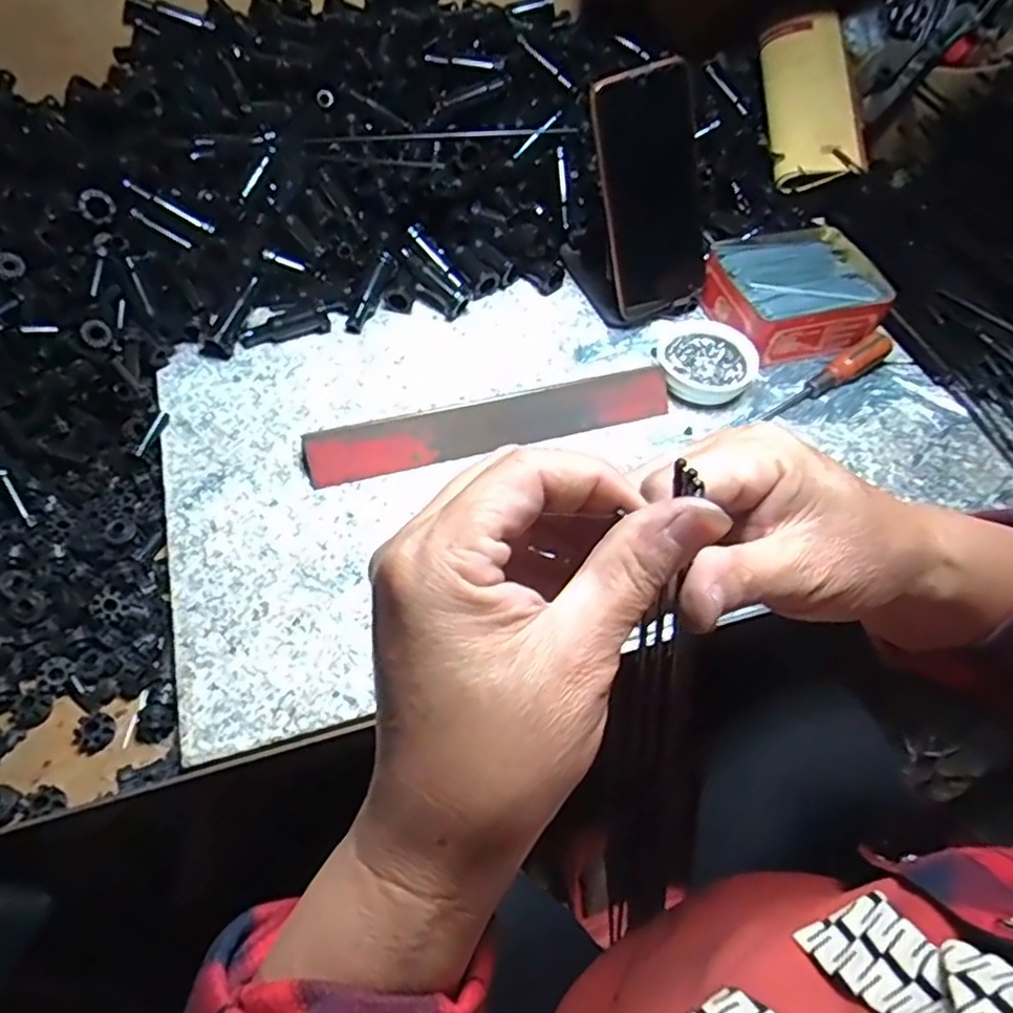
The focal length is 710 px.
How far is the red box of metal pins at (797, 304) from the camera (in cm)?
56.5
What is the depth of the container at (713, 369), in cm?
53.3
